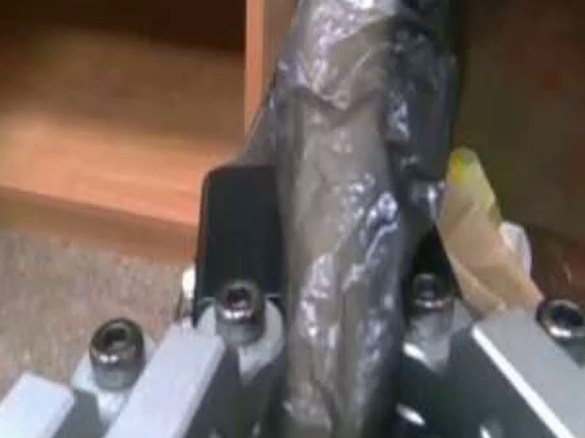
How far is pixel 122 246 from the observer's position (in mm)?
616

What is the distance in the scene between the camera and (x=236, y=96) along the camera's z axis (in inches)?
26.02

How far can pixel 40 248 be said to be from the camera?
61.8 centimetres

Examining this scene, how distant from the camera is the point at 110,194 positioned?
583mm

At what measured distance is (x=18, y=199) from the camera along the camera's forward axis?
586 mm

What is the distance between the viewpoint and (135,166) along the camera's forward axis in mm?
603

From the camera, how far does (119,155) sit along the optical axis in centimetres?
60.6

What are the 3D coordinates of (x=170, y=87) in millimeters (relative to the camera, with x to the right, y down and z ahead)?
(-132, -106, 659)

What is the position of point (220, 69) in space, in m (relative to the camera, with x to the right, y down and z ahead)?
(-0.080, -0.123, 0.678)

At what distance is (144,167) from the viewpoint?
60.2 cm

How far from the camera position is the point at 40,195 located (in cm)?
57.9

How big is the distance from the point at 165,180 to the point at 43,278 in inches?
5.50

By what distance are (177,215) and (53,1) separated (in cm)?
29.0

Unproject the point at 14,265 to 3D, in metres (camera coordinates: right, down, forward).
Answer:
(-0.275, 0.035, 0.607)
